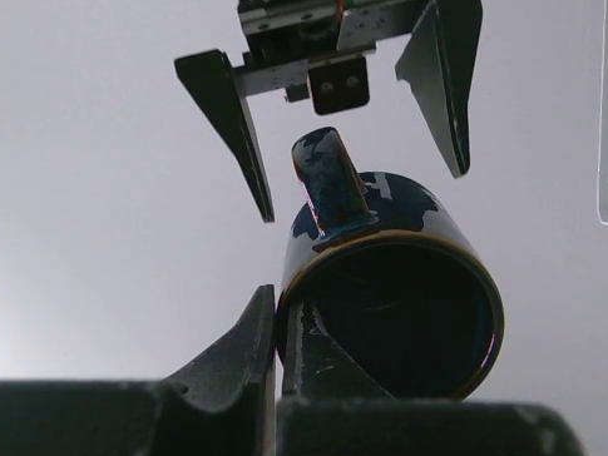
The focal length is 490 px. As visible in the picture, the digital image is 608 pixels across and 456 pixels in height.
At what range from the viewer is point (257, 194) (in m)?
0.215

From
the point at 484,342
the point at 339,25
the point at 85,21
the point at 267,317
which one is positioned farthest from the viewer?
the point at 85,21

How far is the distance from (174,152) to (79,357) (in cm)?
33.8

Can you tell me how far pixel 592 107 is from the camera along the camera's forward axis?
0.562m

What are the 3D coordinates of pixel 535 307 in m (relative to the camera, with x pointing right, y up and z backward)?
(0.286, -0.098, -0.597)

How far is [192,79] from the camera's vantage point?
214mm

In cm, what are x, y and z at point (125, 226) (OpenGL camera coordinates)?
(-24.2, 0.2, -67.0)

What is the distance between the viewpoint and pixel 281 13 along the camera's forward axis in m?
0.219

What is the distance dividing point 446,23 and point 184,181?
0.485 meters

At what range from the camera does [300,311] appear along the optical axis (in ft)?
0.398

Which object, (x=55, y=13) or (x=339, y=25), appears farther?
(x=55, y=13)

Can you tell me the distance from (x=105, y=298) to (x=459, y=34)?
0.618 meters

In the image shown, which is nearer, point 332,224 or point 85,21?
point 332,224

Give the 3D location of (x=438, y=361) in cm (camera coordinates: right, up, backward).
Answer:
(4.3, -4.3, -15.6)

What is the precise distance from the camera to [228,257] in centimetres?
65.1

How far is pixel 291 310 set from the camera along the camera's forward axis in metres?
0.124

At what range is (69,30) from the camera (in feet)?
2.113

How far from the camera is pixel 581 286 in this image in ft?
1.901

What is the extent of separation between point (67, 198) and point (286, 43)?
533mm

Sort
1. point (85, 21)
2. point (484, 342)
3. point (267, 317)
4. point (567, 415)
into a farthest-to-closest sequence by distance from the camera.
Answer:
point (85, 21) > point (567, 415) > point (484, 342) > point (267, 317)

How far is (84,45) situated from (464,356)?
2.157 feet

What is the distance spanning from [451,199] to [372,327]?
0.486 metres

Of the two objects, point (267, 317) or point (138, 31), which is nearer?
point (267, 317)
